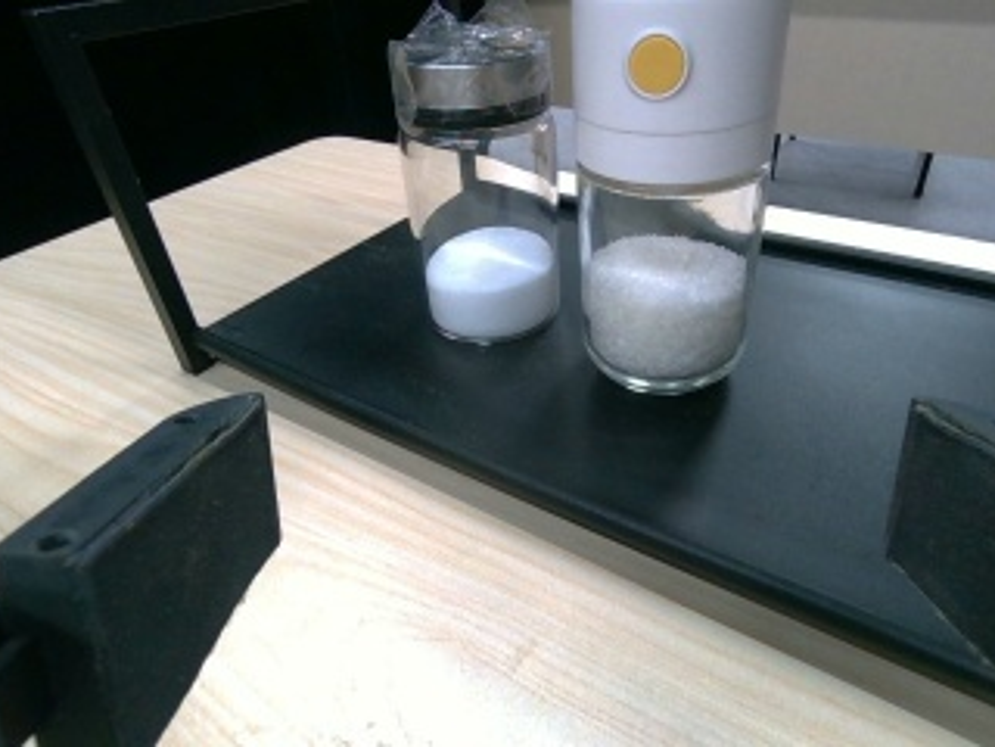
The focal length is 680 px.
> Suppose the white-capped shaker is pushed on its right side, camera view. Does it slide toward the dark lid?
Yes
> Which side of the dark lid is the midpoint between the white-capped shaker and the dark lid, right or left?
Right
